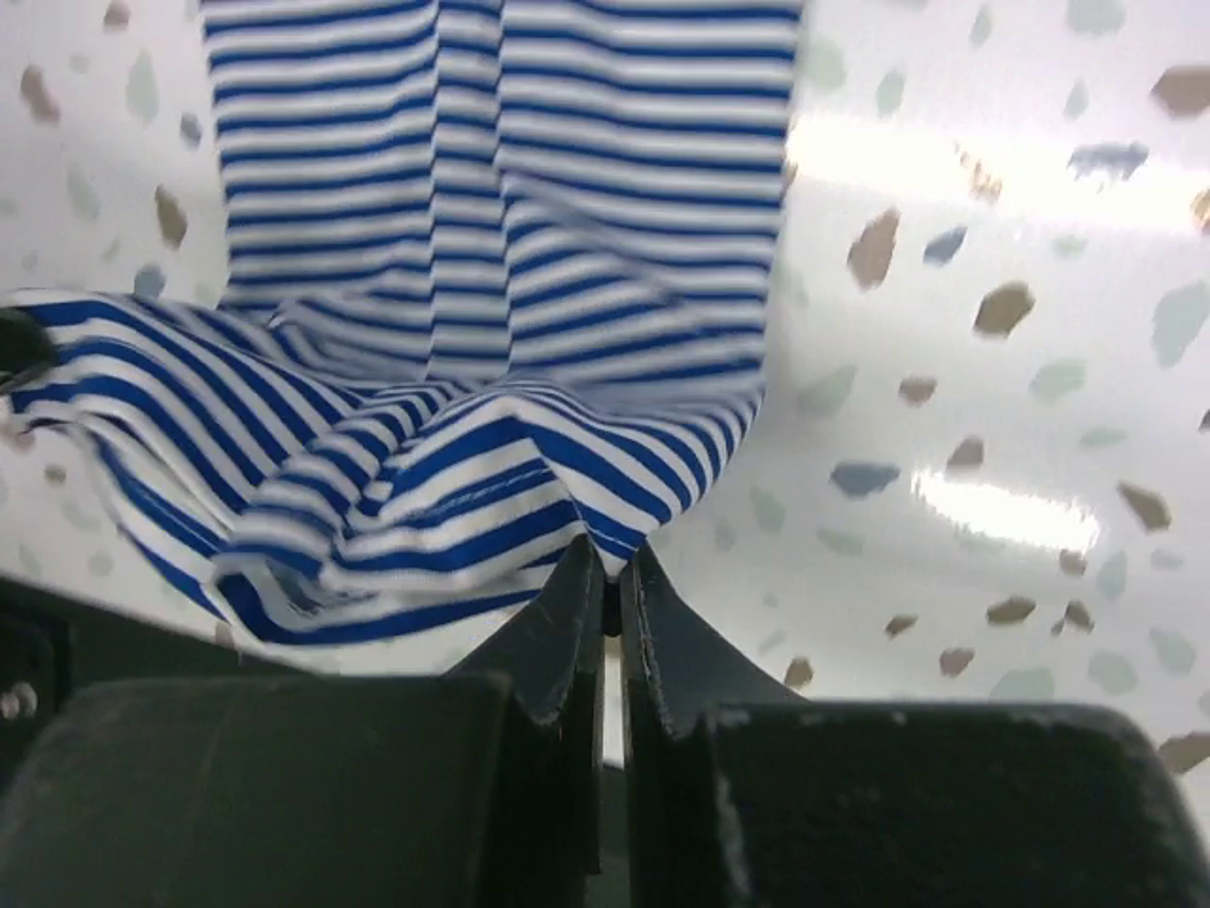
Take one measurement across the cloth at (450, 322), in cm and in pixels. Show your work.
Physical size ≈ 18.2 cm
Edges: (42, 322), (762, 322)
Size in the image = 762 - 42 = 720 px
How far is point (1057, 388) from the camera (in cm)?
20.8
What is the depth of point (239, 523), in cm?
16.5
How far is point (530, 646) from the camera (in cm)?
8.9
